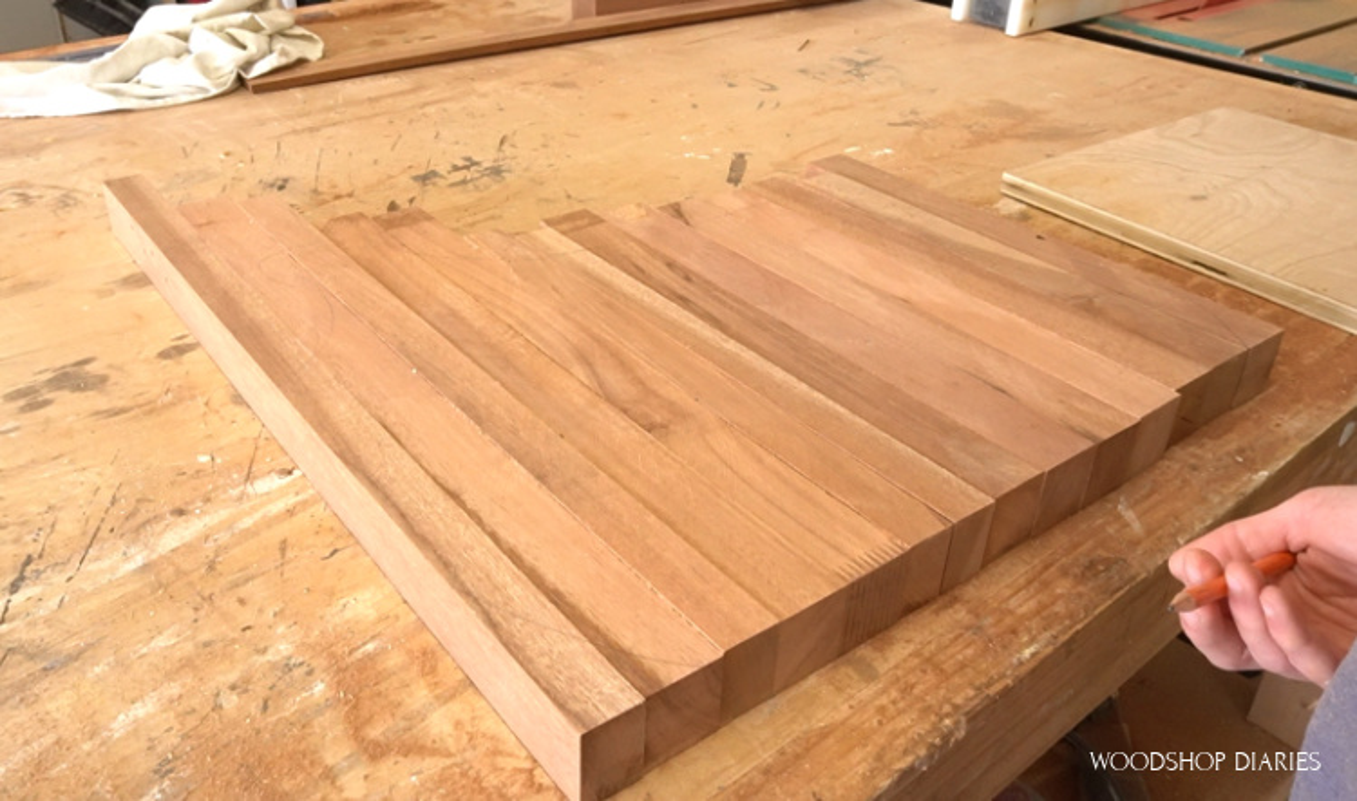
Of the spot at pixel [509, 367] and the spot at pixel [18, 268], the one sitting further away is the spot at pixel [18, 268].
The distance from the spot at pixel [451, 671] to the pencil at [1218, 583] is 426 mm.
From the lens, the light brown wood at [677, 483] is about 879 mm away.
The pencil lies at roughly 862 mm from the camera.
